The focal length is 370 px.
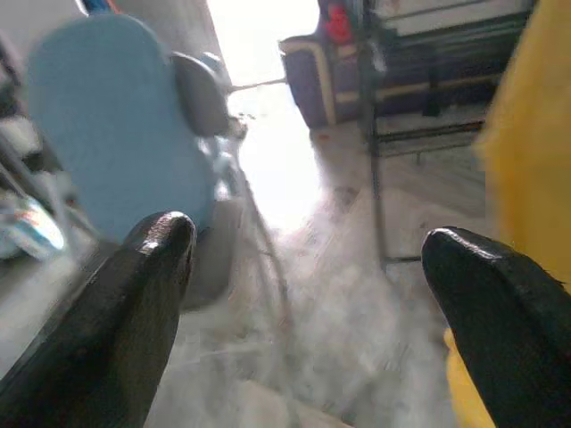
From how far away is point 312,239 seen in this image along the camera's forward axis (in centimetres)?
120.0

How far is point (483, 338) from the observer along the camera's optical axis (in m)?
0.07

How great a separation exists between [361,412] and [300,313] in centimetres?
28.8

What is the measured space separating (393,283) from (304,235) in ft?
1.15

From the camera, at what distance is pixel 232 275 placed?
0.61 metres

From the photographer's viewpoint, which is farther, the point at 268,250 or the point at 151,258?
the point at 268,250

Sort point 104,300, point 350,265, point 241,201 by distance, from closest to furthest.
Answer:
1. point 104,300
2. point 241,201
3. point 350,265

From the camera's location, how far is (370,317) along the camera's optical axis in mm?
915

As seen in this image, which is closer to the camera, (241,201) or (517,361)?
(517,361)

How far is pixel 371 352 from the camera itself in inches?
33.38

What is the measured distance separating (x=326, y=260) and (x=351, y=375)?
367mm

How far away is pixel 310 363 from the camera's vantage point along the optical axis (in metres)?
0.86

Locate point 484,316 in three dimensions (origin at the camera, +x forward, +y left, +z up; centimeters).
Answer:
(7.5, -4.1, -2.2)

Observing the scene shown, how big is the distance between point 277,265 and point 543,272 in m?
0.94

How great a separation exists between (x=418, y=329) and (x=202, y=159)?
2.094ft

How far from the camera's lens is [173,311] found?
0.08m

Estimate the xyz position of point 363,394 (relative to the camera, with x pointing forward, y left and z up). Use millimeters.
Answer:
(788, -170, -402)

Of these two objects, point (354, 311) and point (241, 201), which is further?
point (354, 311)

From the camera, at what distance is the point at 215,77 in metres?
0.70

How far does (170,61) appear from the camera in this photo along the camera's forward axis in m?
0.69

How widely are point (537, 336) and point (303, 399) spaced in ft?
2.77

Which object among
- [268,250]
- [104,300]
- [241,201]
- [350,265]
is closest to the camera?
[104,300]

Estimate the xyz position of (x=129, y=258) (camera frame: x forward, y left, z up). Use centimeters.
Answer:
(7.1, 3.1, -0.9)
